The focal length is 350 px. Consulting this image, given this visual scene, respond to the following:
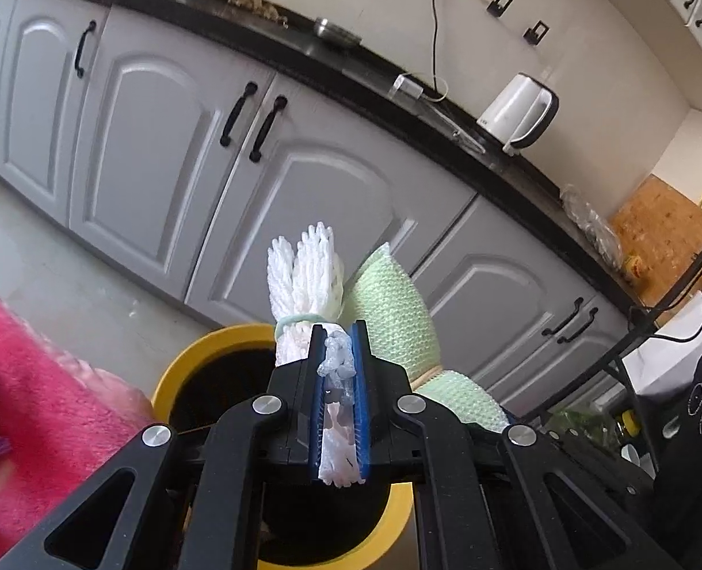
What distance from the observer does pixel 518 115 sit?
793mm

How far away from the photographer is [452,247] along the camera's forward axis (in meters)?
0.64

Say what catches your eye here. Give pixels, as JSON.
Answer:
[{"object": "black wire rack", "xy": [679, 301]}]

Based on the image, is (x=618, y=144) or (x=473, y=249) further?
(x=618, y=144)

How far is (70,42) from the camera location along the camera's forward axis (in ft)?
1.42

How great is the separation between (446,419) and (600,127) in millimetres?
1330

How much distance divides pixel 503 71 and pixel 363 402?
1152mm

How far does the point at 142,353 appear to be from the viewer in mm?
772

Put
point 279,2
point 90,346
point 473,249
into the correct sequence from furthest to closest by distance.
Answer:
point 279,2 > point 90,346 > point 473,249

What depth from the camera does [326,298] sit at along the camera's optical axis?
0.17 m

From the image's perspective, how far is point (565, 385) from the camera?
0.86 meters

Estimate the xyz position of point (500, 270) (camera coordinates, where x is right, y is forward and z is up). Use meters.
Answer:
(0.297, 0.661, 0.025)

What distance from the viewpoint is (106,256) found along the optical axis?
80.3 centimetres

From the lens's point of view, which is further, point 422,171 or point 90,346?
point 90,346

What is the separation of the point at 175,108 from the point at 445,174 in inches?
19.68

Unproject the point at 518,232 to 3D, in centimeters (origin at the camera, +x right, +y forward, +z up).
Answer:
(31.3, 60.5, 9.2)

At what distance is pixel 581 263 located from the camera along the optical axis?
0.60m

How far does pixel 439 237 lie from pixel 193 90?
1.715 ft
